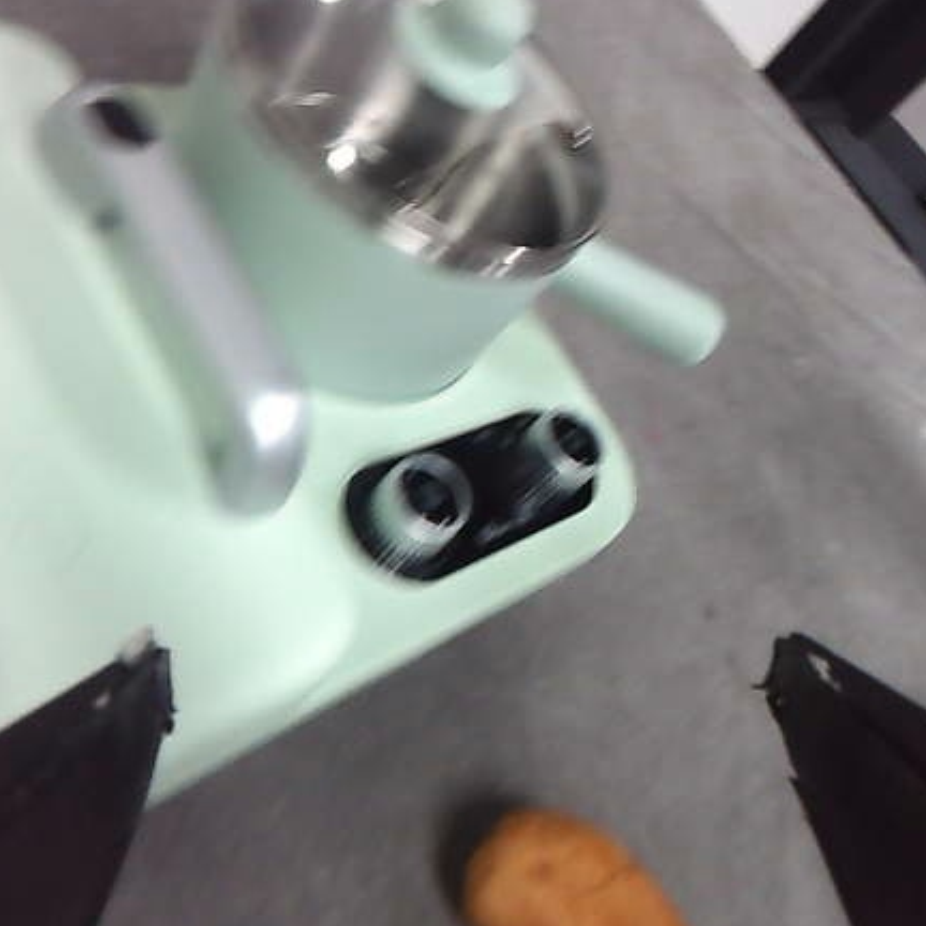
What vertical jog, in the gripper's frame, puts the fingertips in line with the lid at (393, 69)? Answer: Move the gripper 7.2 centimeters up.
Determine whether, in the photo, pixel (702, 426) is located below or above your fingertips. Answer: Pixel (702, 426) appears above the fingertips in the photo.
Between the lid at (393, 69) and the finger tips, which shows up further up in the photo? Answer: The lid at (393, 69) is further up in the photo.
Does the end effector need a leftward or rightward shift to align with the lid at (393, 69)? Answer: For the lid at (393, 69), it's left.
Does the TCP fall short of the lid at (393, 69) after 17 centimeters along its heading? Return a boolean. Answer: true
